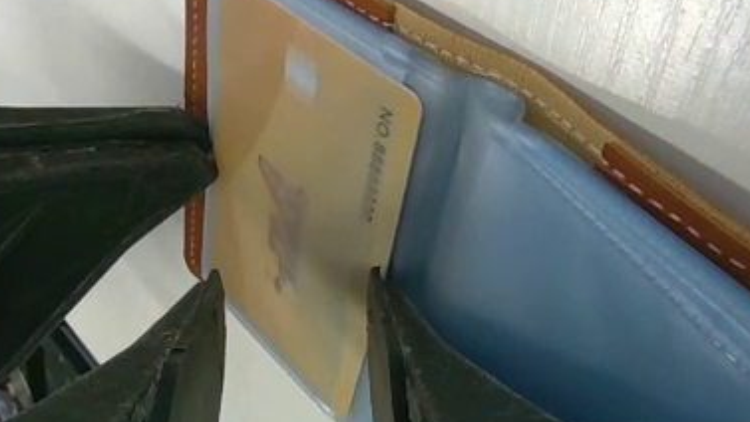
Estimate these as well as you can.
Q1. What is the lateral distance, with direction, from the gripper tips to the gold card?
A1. 0.4 centimetres to the right

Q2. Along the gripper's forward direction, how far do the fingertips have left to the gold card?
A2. 2.0 centimetres

